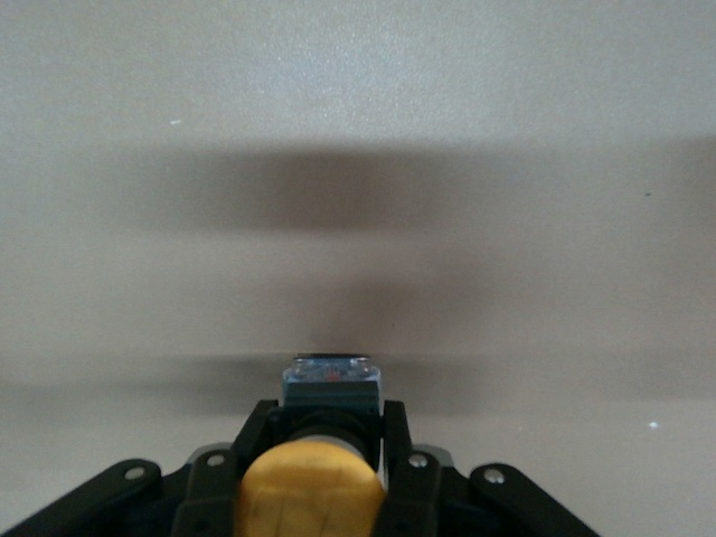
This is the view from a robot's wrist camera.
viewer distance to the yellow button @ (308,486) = 0.104 metres
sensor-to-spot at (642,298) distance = 0.175 metres
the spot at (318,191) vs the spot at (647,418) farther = the spot at (647,418)
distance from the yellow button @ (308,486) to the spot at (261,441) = 0.036 metres
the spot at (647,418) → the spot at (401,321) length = 0.121 metres
